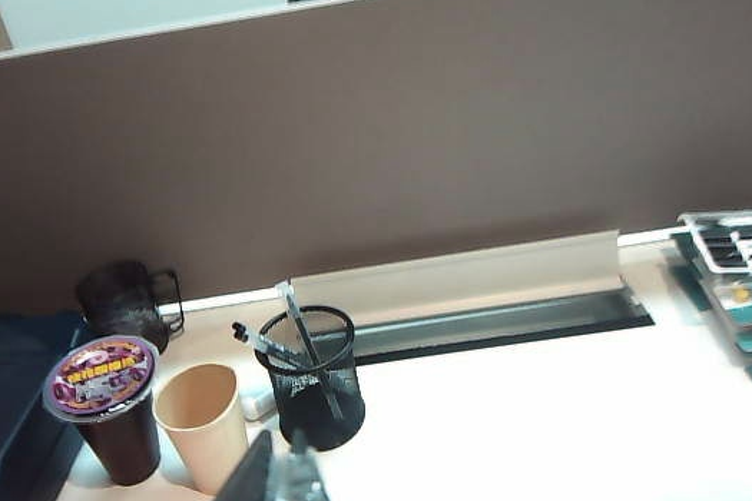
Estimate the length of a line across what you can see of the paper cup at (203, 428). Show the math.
Actual span ≈ 5.8 cm
Opposite edges: (175, 446), (240, 407)
Apparent span = √((240 − 175)² + (446 − 407)²) = 76 px
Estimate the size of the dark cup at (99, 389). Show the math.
Actual span ≈ 10.9 cm
Opposite edges: (98, 340), (103, 466)
Apparent span = √((103 − 98)² + (466 − 340)²) = 126 px
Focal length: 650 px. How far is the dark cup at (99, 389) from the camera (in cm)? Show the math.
Depth = focal length × actual span / apparent span = 650 × 10.9 / 126 = 56.2 cm
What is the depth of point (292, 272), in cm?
76.6
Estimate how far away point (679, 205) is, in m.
0.74
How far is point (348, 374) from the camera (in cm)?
58.9
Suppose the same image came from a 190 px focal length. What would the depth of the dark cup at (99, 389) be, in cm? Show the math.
Depth = focal length × actual span / apparent span = 190 × 10.9 / 126 = 16.4 cm
